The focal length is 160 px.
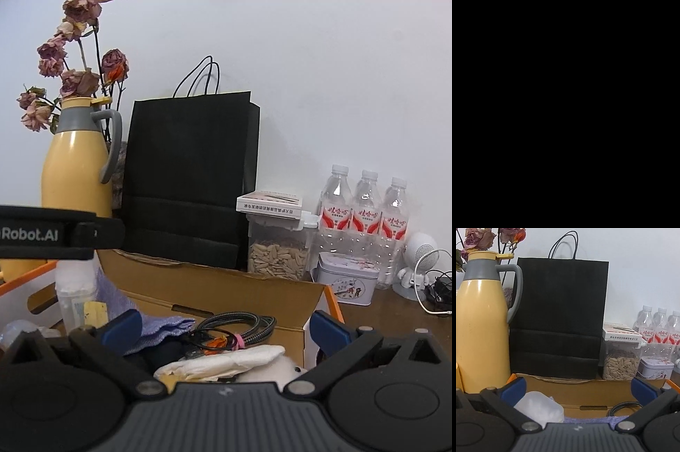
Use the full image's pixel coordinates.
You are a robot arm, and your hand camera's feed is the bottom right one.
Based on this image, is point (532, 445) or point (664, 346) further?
point (664, 346)

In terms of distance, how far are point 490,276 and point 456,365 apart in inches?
7.76

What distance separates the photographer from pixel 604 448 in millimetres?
47

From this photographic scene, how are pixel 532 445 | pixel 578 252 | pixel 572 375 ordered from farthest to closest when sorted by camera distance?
pixel 578 252
pixel 572 375
pixel 532 445

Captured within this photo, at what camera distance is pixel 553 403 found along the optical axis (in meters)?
0.206

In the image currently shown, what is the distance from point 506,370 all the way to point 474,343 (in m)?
0.105

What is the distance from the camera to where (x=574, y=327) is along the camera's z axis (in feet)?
1.406

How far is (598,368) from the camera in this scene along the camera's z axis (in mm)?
483

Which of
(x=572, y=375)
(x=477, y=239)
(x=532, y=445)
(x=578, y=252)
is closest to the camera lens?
(x=532, y=445)

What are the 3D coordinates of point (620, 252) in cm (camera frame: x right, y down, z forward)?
(17.3, -29.4, 47.7)

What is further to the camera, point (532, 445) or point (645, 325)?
point (645, 325)

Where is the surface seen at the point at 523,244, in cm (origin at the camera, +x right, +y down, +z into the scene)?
(-15.8, -32.5, 48.0)

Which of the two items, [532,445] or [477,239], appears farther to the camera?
[477,239]

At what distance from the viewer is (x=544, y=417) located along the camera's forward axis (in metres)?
0.184

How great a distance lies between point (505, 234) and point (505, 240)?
1.6 centimetres

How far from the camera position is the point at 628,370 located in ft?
1.418

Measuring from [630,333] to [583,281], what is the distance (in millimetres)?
178

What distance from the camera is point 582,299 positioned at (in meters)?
0.412

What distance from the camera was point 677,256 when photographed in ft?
1.520

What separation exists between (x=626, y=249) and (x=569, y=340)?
1.198 feet

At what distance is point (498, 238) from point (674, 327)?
24.29 inches

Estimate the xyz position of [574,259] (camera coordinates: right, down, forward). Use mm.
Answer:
(16, -209, 394)

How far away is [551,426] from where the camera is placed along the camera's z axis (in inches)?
2.37
